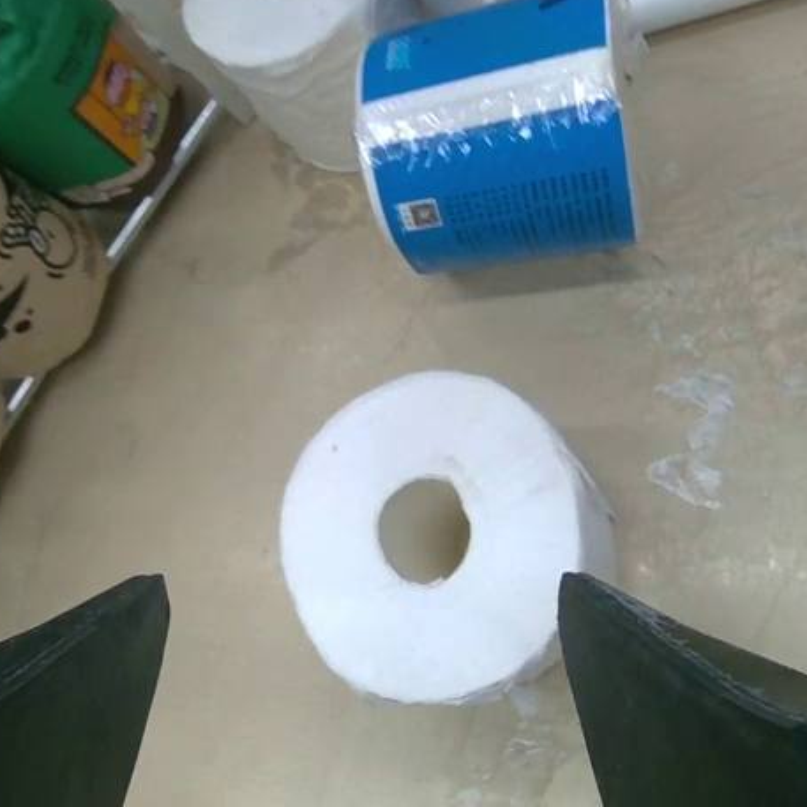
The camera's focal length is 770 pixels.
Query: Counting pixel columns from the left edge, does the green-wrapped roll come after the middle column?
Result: no
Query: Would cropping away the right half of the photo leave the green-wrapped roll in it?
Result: yes
